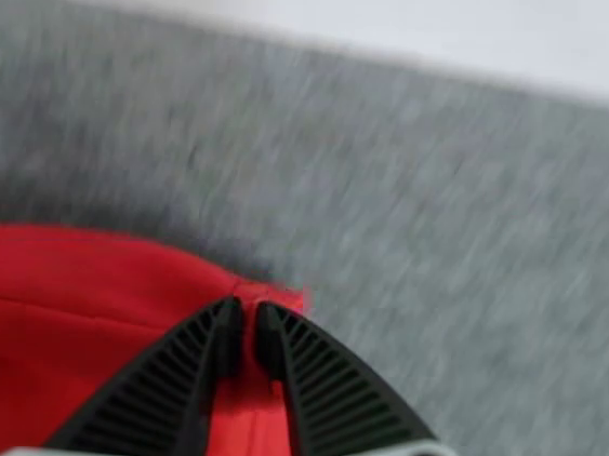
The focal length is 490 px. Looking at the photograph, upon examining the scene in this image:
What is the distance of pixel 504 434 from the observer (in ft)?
0.708

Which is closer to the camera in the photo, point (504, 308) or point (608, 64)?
point (504, 308)

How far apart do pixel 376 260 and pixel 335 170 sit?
52mm

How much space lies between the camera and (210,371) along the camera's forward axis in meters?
0.109

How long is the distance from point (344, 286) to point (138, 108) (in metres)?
0.141

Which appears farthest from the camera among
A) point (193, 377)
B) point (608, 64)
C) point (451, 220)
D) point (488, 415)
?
point (608, 64)

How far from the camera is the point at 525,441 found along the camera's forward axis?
0.707 feet

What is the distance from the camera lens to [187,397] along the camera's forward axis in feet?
0.314

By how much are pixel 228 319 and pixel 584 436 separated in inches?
7.29

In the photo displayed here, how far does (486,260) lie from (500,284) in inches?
0.50

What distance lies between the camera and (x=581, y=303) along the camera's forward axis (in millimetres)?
240

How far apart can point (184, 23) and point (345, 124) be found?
11.0 cm

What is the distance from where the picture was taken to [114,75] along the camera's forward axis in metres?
0.261

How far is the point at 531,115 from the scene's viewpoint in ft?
0.900

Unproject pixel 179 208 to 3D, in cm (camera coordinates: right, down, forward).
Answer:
(-6.1, -1.0, 23.8)

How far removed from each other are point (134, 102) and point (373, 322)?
166 mm

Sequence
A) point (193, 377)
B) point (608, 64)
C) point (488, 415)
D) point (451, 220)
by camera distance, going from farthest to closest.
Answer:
point (608, 64), point (451, 220), point (488, 415), point (193, 377)

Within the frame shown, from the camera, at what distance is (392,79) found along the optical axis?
0.274 metres

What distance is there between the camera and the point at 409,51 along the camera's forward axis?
282 mm

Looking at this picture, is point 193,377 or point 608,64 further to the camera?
point 608,64

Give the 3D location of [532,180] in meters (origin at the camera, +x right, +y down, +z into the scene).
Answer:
(0.120, -0.025, 0.260)

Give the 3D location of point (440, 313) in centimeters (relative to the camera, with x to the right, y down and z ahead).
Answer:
(6.4, 4.0, 23.1)

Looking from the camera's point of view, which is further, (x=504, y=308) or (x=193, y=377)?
(x=504, y=308)
